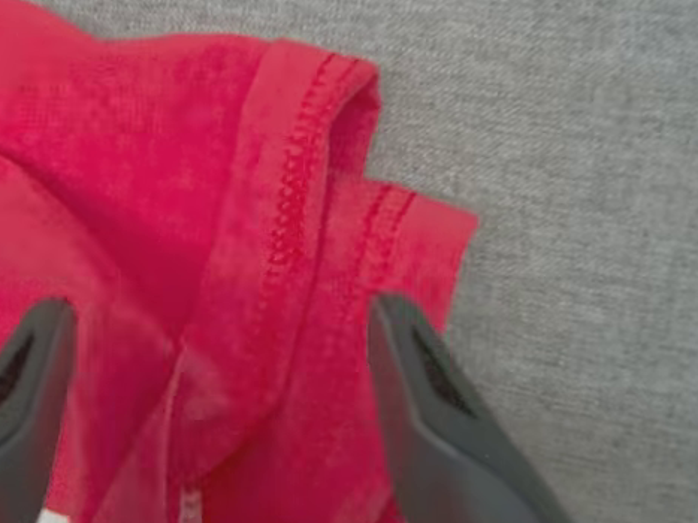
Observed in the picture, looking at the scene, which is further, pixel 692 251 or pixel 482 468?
pixel 692 251

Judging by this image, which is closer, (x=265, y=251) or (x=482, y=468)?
(x=482, y=468)

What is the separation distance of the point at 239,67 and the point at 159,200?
30mm

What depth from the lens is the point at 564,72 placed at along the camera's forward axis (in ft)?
0.48

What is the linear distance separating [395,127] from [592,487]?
0.08m

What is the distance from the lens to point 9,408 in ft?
0.26

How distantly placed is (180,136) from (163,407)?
52 millimetres

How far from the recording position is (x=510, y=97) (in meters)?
0.15

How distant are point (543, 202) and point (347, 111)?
1.60 inches

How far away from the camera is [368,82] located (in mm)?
140

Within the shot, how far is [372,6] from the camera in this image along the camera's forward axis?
0.481 ft

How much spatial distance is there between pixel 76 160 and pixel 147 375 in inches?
1.84

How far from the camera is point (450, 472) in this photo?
3.19 inches

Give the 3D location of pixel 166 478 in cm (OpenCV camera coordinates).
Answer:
(-3.3, 4.0, 13.1)

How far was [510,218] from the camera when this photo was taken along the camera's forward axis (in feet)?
0.48

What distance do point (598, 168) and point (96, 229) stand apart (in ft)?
0.32

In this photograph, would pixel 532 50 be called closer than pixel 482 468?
No

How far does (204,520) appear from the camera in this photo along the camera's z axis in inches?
5.49

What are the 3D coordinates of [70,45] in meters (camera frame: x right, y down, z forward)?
(-0.057, -0.045, 0.144)

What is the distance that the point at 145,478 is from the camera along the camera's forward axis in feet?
0.43

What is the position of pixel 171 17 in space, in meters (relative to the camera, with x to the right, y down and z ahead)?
(-0.037, -0.052, 0.150)
